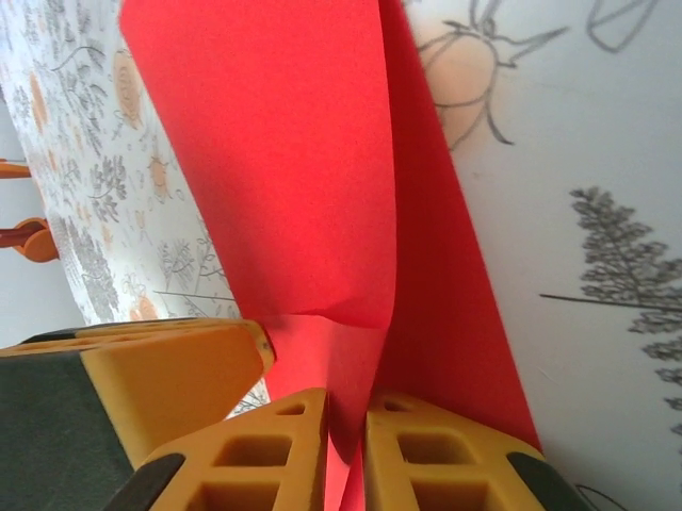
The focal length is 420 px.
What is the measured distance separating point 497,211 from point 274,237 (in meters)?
0.065

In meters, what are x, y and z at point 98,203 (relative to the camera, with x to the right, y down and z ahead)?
(-0.157, -0.033, 0.270)

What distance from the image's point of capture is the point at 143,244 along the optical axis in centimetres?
21.6

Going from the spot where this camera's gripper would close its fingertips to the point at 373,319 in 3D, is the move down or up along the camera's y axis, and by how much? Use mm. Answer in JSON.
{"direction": "up", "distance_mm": 20}

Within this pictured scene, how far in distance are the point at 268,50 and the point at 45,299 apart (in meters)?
0.641

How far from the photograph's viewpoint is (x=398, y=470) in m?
0.061

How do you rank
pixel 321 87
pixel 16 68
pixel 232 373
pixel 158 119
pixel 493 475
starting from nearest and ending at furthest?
pixel 493 475, pixel 321 87, pixel 232 373, pixel 158 119, pixel 16 68

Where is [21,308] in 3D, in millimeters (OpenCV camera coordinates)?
(-433, 73, 563)

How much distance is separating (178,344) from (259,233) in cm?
3.6

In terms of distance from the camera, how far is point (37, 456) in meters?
0.086

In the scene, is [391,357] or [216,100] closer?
[391,357]

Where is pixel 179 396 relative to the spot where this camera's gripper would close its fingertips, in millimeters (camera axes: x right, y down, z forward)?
(-38, -1, 3)

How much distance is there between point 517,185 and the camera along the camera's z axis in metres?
0.060

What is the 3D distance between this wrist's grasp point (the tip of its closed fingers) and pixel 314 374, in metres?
0.022

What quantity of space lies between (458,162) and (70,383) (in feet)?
0.292

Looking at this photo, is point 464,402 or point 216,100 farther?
point 216,100

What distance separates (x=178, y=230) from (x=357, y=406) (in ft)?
0.377

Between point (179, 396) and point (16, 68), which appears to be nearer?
point (179, 396)

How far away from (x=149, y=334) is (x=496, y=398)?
0.299ft

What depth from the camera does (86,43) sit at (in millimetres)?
193

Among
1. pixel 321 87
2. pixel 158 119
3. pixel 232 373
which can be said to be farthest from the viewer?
pixel 158 119

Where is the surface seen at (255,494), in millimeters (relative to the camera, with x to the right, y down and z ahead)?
(-13, 35, 60)

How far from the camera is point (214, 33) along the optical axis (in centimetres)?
10.5

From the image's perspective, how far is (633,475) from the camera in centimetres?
5.9

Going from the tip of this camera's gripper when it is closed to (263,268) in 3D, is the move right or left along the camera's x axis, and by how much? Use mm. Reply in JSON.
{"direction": "left", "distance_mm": 23}

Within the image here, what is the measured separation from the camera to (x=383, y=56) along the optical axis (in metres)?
0.069

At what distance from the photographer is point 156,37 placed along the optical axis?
129mm
